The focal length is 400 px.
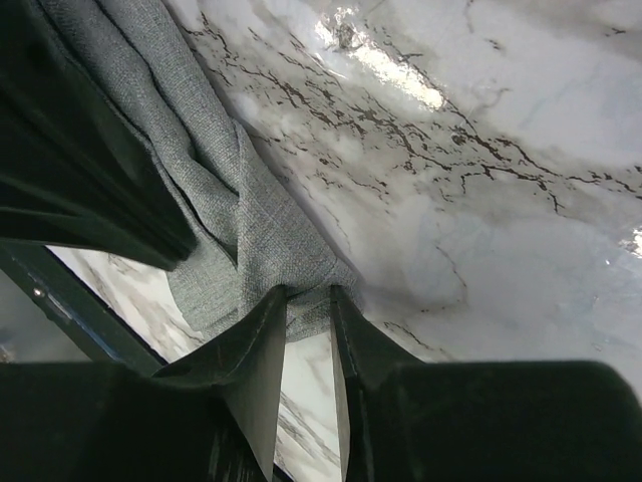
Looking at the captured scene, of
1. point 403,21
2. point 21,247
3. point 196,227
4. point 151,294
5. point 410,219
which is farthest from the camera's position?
point 21,247

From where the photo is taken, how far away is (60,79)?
0.114m

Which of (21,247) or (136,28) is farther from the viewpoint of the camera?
(21,247)

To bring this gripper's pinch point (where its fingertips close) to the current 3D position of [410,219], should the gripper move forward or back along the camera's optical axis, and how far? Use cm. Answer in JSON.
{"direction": "back", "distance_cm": 2.5}

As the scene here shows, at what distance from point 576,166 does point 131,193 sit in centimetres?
13.3

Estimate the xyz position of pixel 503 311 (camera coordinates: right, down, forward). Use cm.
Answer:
(5.6, 2.1, 12.3)

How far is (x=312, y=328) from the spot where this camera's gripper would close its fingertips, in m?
0.023

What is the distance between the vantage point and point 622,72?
0.080 m

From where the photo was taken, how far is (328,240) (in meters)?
0.148

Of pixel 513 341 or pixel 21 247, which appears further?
pixel 21 247

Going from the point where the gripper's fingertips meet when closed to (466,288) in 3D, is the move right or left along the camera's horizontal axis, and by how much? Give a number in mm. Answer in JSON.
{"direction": "right", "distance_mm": 52}

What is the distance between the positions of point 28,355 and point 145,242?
655 mm

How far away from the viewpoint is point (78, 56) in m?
0.143

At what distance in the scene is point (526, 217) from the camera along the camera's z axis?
105 mm

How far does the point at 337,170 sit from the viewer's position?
130 millimetres

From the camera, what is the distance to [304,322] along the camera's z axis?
0.535 ft

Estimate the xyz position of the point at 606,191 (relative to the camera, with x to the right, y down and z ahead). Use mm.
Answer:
(67, -12, 92)

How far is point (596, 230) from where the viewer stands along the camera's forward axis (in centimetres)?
9.7

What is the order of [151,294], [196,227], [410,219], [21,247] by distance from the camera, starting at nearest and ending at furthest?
1. [410,219]
2. [196,227]
3. [151,294]
4. [21,247]

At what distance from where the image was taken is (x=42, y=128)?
0.111m

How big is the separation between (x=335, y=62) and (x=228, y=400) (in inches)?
3.66

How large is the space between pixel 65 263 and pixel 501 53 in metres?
0.348

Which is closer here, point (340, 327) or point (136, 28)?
point (340, 327)

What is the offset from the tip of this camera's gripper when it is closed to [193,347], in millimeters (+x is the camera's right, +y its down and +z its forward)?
(-82, 51, 115)

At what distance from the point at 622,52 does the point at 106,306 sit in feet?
1.163

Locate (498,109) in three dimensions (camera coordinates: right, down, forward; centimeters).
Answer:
(4.3, -3.3, 9.6)
